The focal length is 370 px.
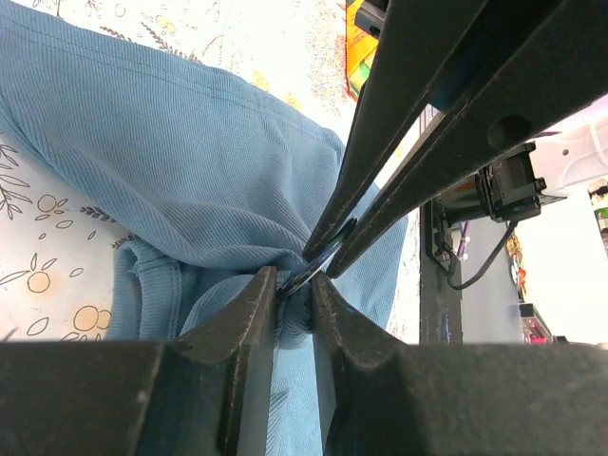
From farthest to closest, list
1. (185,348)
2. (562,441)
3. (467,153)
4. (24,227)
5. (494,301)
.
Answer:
(494,301), (24,227), (467,153), (185,348), (562,441)

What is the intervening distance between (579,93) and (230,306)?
0.306 feet

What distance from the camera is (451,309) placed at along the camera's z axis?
495 millimetres

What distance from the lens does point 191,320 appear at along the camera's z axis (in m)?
0.171

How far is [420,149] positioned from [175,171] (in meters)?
0.152

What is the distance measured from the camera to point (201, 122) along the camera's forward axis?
0.236 metres

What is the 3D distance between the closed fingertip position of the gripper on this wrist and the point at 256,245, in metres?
0.046

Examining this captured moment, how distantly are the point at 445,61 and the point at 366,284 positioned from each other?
0.256 metres

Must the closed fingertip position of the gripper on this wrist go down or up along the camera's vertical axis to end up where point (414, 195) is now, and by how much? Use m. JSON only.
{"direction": "up", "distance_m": 0.028}

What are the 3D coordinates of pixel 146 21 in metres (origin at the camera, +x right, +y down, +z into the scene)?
(-0.090, -0.126, 0.221)

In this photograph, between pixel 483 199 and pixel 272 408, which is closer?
pixel 272 408

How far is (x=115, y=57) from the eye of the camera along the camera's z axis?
0.654 ft

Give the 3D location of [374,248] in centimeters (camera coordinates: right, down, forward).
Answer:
(6.9, 1.5, 33.2)

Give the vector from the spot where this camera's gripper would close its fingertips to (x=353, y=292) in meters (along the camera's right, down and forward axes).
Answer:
(0.050, 0.033, 0.166)

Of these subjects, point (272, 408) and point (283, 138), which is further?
point (283, 138)

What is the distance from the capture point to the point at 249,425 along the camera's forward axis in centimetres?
6.5

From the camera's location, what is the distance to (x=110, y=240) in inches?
6.91

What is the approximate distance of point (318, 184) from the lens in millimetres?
311

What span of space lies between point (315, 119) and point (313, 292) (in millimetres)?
253

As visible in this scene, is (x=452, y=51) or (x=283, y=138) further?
(x=283, y=138)

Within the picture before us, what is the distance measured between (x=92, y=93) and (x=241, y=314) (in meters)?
0.156

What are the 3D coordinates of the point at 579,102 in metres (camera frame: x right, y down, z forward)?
(0.058, -0.027, 0.076)

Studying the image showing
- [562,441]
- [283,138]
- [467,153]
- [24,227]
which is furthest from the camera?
[283,138]

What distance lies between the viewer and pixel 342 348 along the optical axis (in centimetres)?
7.2

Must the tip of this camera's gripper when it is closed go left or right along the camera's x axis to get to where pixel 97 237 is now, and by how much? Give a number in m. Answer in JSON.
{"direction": "left", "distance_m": 0.091}

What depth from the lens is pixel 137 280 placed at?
0.575ft

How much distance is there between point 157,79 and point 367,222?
166 millimetres
